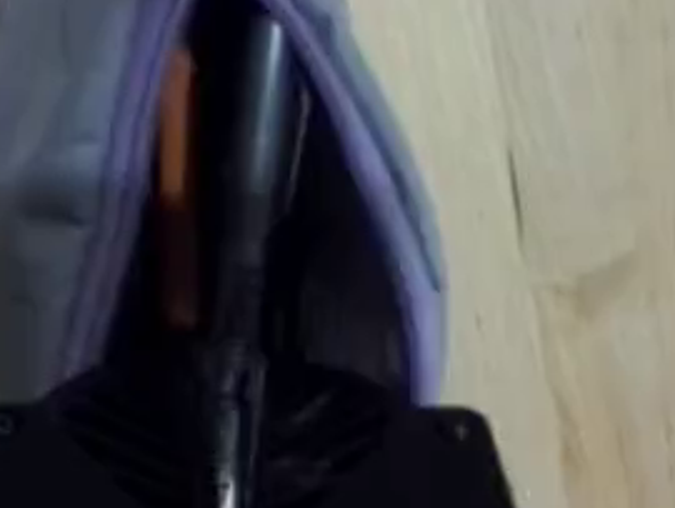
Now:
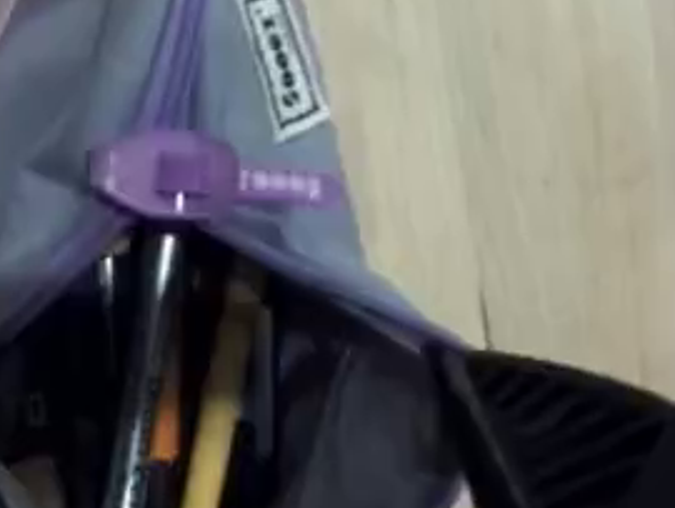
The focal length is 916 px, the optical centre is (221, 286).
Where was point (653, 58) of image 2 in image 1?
out of view
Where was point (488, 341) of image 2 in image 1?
[517, 202]
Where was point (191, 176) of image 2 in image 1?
moved
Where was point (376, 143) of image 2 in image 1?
out of view
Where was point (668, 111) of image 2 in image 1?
out of view
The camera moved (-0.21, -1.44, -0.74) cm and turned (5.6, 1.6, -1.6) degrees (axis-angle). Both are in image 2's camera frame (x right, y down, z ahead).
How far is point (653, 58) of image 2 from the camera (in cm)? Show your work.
Same point in image 1: out of view, so can't triangulate
Estimated depth ≈ 33.9 cm
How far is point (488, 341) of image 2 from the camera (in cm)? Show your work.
Same point in image 1: (517, 202)
Lens distortion: small
With the camera's turn undone = (517, 202) rotated by (-5.6, -1.6, 1.6) degrees = (489, 300)
Parallax in y = 300 − 341 = -41 px
Pixels from centre = 300 − 286 = 14 px
Depth = (focal length × move down − pixels from centre × move ahead) ÷ parallax = (916 × (-1.44) − 14 × (-0.74)) ÷ (-41) = (-1319.04 − (-10.36)) ÷ (-41) = -1308.68 ÷ (-41) = 31.9 cm
